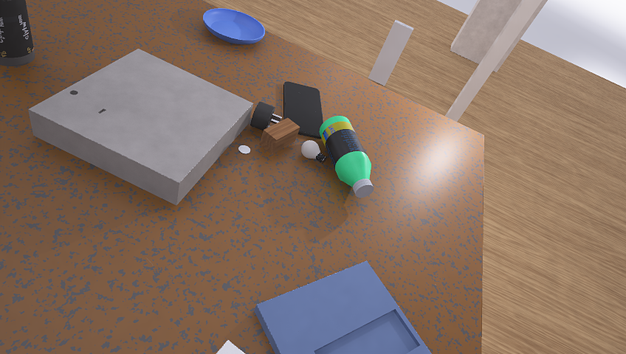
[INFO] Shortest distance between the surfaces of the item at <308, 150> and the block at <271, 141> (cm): 2.2
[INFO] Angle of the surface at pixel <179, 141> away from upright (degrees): 90
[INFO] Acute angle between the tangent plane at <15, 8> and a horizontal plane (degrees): 90
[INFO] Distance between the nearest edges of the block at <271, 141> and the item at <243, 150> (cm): 2.2
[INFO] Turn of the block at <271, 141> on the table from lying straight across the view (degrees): 52
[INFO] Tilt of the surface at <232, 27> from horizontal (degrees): 0
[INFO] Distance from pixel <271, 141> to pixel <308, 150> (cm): 6.2
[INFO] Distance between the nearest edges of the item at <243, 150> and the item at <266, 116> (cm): 4.7
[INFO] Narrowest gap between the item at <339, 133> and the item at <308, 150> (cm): 0.7
